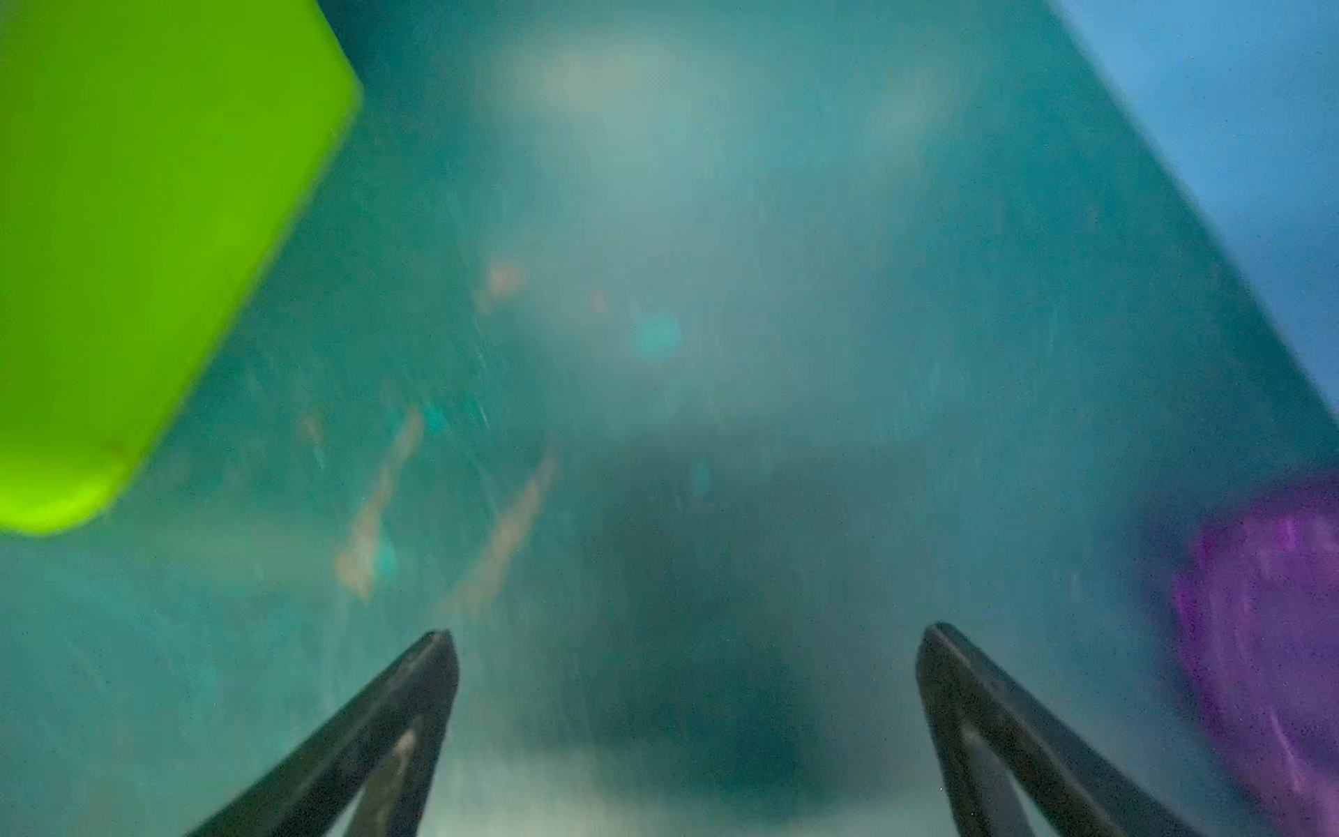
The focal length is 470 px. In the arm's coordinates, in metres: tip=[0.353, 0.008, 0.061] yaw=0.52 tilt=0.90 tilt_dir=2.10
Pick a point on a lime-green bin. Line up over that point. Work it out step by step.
Lime-green bin: pixel (178, 109)
Spot straight below the gripper: (669, 646)
Gap right in the image ~ -0.154 m
Gap up in the image ~ 0.145 m
Image right, in the arm's axes = (cos(yaw), sin(yaw)) = (cos(0.52), sin(0.52)) = (0.868, 0.497)
Image up, in the arm's axes = (-sin(yaw), cos(yaw)) = (-0.497, 0.868)
Move = gap right * image right + gap up * image up = -0.154 * (0.868, 0.497) + 0.145 * (-0.497, 0.868) = (-0.206, 0.049) m
Target = tip + move = (0.353, 0.008) + (-0.206, 0.049) = (0.147, 0.057) m
Length of the move = sqrt((-0.206)**2 + 0.049**2) = 0.212 m
Lined up before the move (within 0.02 m)? 0.212 >= 0.02, so no
